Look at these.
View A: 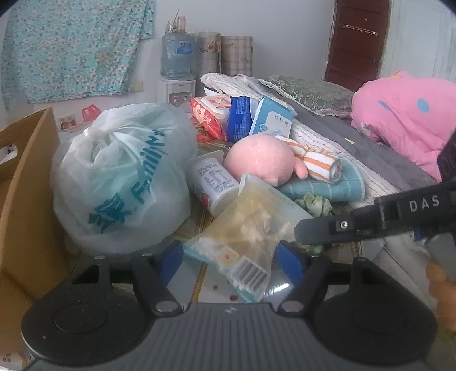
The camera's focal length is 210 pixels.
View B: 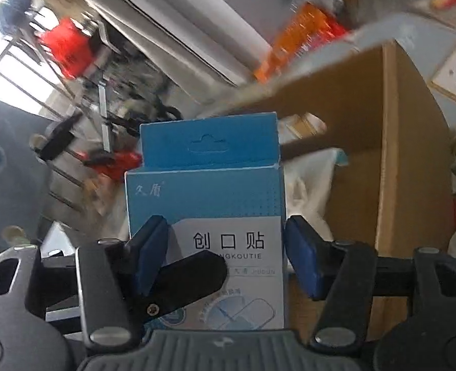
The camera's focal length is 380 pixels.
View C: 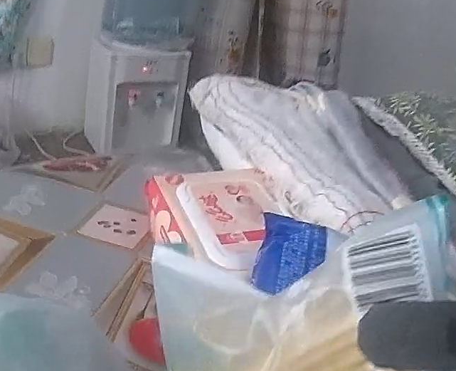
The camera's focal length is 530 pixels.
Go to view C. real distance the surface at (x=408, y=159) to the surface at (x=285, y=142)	175 millimeters.
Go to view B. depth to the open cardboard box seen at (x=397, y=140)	232 millimeters.
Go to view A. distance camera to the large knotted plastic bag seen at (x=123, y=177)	187 millimeters.
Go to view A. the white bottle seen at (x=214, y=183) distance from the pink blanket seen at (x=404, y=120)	662 millimeters.
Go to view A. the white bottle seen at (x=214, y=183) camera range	248 millimeters.
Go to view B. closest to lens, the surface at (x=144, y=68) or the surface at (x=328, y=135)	The surface at (x=328, y=135).
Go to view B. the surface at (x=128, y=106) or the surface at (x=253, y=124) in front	The surface at (x=253, y=124).
